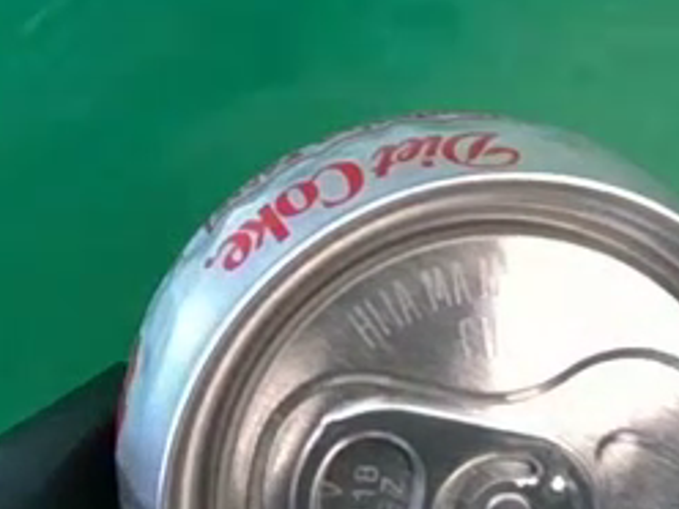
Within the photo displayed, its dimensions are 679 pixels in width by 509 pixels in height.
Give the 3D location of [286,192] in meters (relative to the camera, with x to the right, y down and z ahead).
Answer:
(-0.005, -0.006, 0.082)

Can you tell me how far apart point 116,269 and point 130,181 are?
0.068 feet

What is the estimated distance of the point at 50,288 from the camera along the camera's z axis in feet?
0.675

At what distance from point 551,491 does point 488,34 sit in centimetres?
15.4

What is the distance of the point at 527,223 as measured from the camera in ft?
0.248

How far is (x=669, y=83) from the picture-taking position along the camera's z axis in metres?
0.207

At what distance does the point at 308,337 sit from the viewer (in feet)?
0.246

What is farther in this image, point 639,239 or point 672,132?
point 672,132

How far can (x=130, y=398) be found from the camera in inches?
3.33

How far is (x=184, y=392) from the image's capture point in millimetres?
73

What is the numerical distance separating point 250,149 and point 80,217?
42 mm

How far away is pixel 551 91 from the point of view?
209mm

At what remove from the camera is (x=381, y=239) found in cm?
7.4

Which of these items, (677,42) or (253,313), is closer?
(253,313)

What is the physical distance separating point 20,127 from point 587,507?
0.554 ft

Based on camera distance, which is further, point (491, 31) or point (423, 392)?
point (491, 31)

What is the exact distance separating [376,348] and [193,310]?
0.016 meters

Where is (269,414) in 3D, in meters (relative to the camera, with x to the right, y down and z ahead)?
(-0.006, 0.013, 0.075)

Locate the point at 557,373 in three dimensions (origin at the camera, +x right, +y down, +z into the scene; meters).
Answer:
(0.019, 0.010, 0.077)

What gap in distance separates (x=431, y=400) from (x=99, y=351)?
145 mm

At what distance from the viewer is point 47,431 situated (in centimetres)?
8.3
